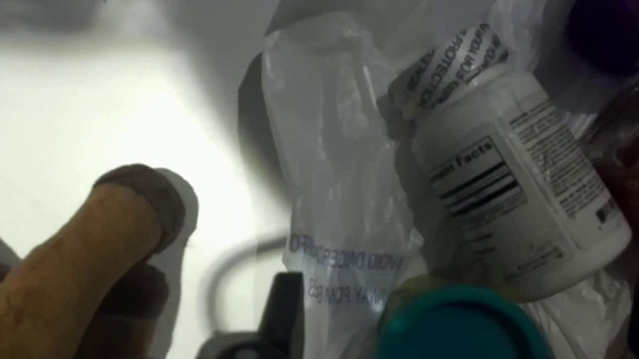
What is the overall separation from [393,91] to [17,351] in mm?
134

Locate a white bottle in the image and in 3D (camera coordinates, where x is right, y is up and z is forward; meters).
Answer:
[526,190], at (0.061, -0.003, 0.178)

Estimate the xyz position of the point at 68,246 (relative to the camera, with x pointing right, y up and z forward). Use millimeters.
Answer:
(-74, -20, 186)

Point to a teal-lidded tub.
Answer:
(461, 356)

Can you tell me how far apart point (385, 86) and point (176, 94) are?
8.0 cm

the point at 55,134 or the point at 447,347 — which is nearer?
the point at 447,347

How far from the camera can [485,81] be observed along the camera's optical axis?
187 mm

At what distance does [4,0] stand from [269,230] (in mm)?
130

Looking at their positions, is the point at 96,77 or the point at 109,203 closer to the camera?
the point at 109,203

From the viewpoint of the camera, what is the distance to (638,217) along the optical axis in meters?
0.197

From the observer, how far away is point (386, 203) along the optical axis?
0.650 ft

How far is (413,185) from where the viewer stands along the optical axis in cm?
20.4

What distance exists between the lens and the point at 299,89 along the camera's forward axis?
201 millimetres

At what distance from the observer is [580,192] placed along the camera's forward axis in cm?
17.9

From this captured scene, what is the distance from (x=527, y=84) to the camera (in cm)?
18.8

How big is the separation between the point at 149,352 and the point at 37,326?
0.224 ft

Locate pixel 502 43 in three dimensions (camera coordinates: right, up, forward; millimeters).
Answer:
(59, 44, 197)

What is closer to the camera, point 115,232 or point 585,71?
point 115,232

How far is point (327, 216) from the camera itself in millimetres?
191
